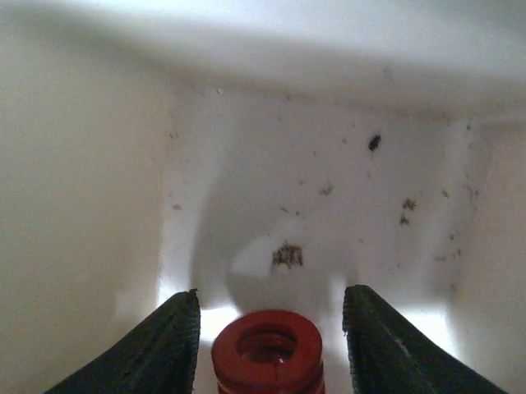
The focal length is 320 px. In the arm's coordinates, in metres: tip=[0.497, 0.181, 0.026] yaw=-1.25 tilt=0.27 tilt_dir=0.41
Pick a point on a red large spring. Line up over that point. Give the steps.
Red large spring: pixel (267, 350)
Where the gripper would land: (264, 297)
Offset right in the picture ≈ 0.002 m
Offset up in the picture ≈ -0.014 m
Picture right, in the arm's axes = (cos(yaw), sin(yaw)) = (cos(-1.25), sin(-1.25)) = (0.315, -0.949)
Picture up, in the arm's axes = (-sin(yaw), cos(yaw)) = (0.949, 0.315)
Move = offset right × picture right + offset up × picture up = 0.002 × (0.315, -0.949) + (-0.014) × (0.949, 0.315) = (-0.013, -0.006) m
Goal = tip + move = (0.497, 0.181) + (-0.013, -0.006) = (0.484, 0.175) m
Length of the move = √((-0.013)² + (-0.006)²) = 0.014 m
Lined up to begin with (within 0.02 m)? 0.014 < 0.02, so yes
